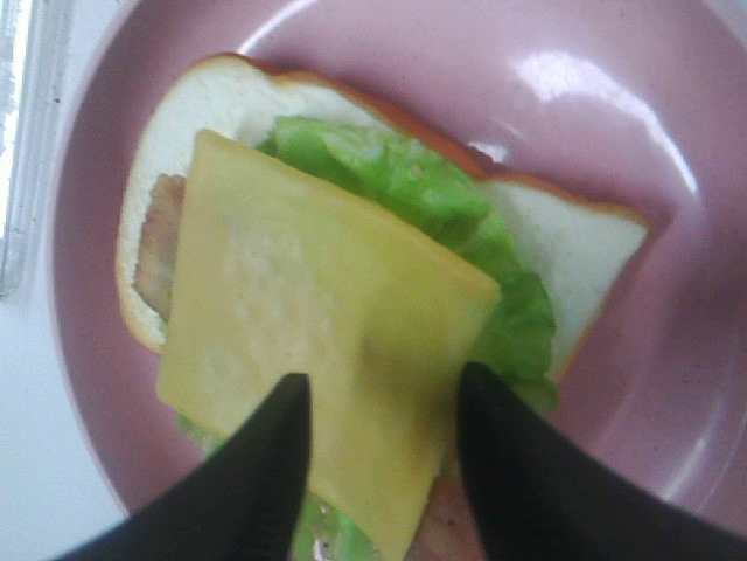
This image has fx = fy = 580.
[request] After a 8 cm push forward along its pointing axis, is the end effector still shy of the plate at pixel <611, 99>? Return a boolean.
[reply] false
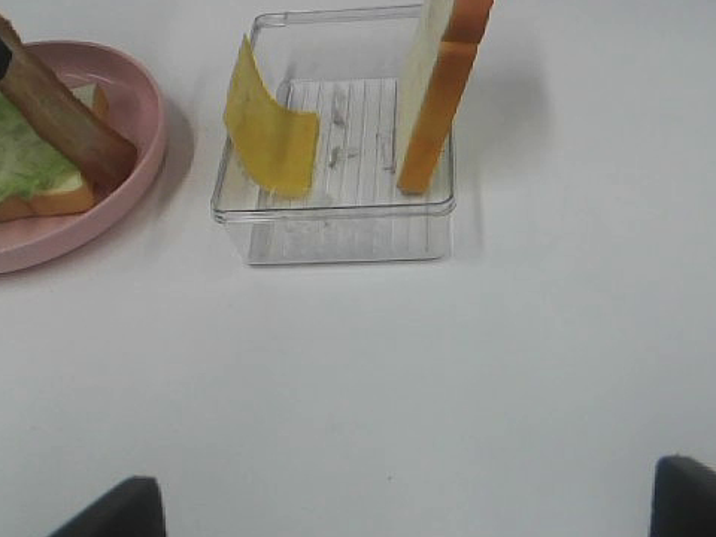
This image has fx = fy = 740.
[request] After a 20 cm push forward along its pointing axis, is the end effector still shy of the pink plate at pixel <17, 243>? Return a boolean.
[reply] true
